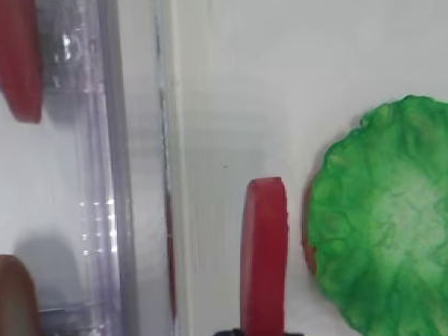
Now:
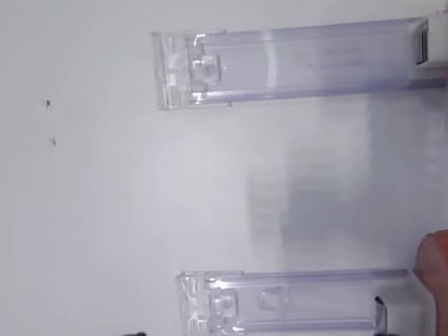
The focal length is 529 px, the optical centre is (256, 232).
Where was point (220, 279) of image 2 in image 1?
out of view
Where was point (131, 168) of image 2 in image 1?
out of view
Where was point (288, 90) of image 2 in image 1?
out of view
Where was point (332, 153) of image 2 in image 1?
out of view
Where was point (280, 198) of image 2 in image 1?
out of view
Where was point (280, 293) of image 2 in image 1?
out of view
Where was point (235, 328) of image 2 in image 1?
out of view
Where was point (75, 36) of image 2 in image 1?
out of view
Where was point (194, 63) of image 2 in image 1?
out of view
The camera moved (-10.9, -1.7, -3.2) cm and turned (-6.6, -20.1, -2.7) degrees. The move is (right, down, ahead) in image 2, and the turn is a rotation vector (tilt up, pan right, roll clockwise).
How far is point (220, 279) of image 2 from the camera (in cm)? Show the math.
Match in image 1: out of view, so can't triangulate
Estimated depth ~ 29.7 cm
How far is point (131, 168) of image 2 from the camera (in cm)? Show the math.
Match in image 1: out of view, so can't triangulate
Estimated depth ~ 29.0 cm
